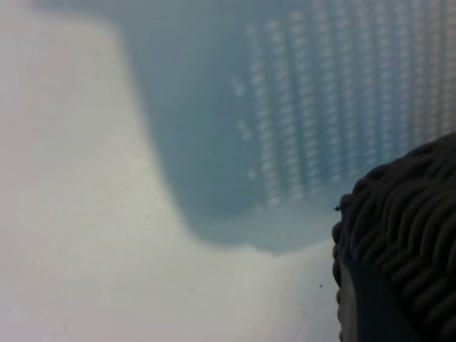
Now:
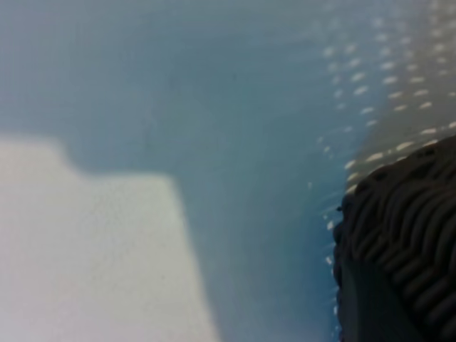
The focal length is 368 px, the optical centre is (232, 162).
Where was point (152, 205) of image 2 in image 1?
out of view
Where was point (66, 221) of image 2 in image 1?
out of view
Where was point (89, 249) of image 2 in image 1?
out of view
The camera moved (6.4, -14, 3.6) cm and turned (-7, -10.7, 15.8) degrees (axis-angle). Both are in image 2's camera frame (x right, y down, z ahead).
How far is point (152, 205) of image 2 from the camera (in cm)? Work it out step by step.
Same point in image 1: out of view, so can't triangulate
Estimated depth ≈ 12.1 cm
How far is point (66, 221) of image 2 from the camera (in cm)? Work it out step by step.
Same point in image 1: out of view, so can't triangulate
Estimated depth ≈ 11.3 cm
